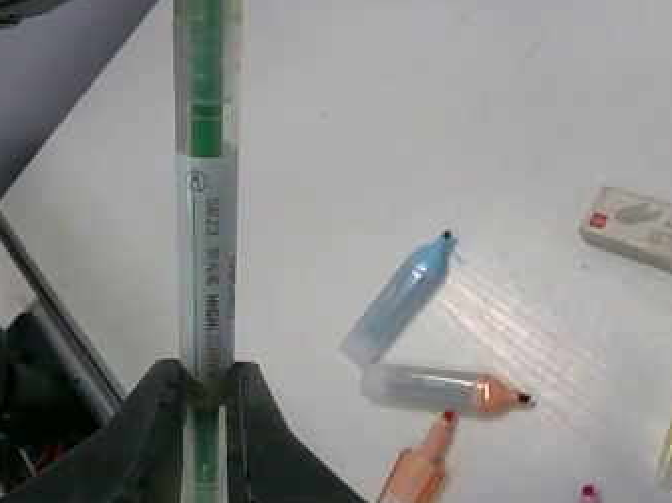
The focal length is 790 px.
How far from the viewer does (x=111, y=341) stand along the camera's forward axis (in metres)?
0.63

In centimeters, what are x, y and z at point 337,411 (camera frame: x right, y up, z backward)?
(0.0, -10.4, -51.5)

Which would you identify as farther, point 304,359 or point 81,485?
point 304,359

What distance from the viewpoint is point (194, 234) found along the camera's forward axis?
12.6cm

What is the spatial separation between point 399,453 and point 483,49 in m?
0.28

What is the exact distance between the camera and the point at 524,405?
1.523 ft

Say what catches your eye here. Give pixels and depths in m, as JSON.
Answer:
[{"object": "orange highlighter", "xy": [441, 387], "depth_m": 0.475}, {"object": "green pen", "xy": [204, 204], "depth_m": 0.124}, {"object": "white eraser", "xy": [640, 226], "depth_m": 0.459}, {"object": "light blue tube", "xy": [397, 298], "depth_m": 0.516}]

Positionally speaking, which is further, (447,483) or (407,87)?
(407,87)

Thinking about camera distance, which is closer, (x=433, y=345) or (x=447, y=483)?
(x=447, y=483)

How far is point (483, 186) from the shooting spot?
1.738 ft

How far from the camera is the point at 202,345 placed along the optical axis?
0.13 m

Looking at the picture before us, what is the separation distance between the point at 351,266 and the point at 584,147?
0.17 m

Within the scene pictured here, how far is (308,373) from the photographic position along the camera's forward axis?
536mm

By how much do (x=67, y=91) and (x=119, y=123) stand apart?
0.12 meters

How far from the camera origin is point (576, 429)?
0.45 metres

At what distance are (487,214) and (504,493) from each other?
17.4 centimetres

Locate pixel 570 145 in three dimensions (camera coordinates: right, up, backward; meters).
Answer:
(0.144, 0.065, -0.513)

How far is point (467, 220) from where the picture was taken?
0.53 meters
